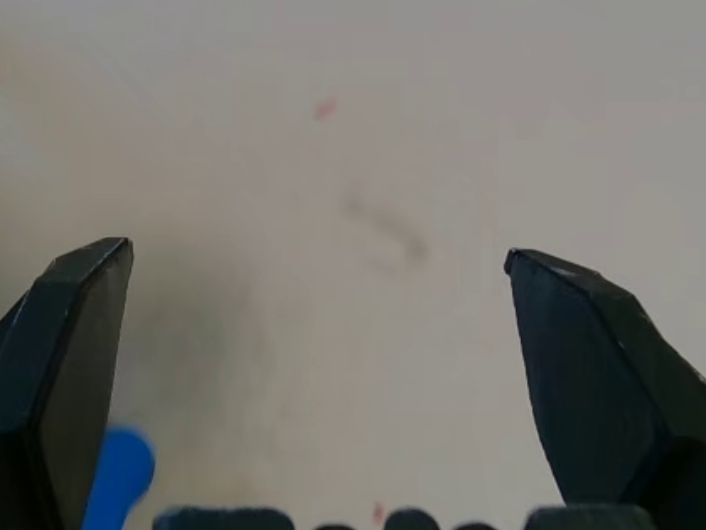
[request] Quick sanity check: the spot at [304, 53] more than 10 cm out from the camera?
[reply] Yes
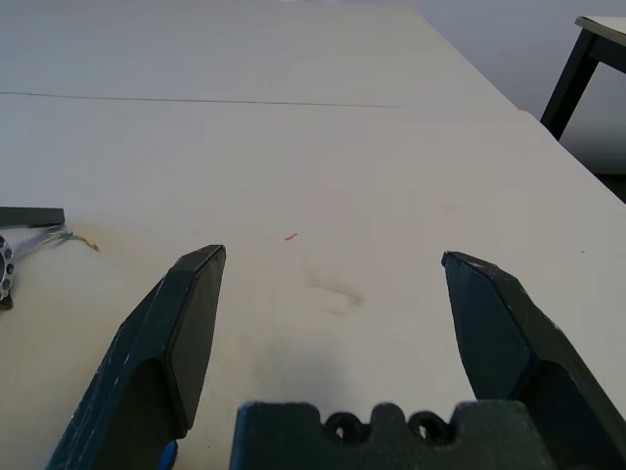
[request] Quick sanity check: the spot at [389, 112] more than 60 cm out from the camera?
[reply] No
